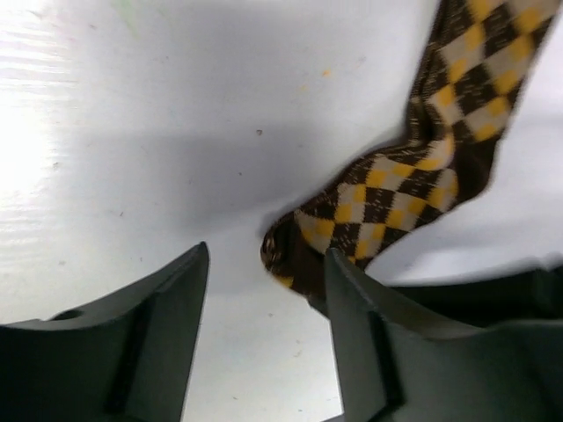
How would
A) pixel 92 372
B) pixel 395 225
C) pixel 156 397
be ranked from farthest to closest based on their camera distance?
pixel 395 225
pixel 156 397
pixel 92 372

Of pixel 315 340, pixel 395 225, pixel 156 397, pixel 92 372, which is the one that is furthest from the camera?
pixel 315 340

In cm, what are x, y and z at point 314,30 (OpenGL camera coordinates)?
(1.6, 8.4, -15.6)

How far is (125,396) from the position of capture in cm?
7.2

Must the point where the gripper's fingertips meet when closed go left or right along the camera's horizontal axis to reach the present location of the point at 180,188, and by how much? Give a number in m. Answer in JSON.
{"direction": "left", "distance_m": 0.042}

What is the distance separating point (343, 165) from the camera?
199 millimetres

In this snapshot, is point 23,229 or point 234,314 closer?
point 23,229

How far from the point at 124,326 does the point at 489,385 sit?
0.213 feet

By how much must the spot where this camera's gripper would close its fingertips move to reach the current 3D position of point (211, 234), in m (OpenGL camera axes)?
(-0.031, 0.006, -0.036)

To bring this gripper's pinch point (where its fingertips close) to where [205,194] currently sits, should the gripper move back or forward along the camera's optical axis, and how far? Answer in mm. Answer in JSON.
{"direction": "forward", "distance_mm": 23}

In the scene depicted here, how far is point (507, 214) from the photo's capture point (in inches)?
11.64

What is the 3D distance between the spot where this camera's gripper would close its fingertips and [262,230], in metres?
0.05

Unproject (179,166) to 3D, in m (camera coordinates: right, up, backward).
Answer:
(-0.047, 0.022, -0.161)

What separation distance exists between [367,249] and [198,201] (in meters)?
0.12

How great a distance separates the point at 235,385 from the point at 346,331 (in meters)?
0.18

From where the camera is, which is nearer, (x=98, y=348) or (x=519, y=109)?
(x=98, y=348)

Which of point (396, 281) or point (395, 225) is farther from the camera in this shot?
point (396, 281)

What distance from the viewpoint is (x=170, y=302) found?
98 mm

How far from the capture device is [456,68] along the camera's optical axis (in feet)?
0.62

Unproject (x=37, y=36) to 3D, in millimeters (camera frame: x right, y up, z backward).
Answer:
(-85, 62, -119)

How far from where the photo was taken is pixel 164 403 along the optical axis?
3.77 inches

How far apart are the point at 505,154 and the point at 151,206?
25.1cm

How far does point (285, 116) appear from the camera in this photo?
6.72 inches

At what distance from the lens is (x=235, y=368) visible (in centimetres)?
24.5

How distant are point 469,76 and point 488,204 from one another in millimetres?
127

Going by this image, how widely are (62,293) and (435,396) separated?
0.17m

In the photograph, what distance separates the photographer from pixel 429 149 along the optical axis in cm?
20.2
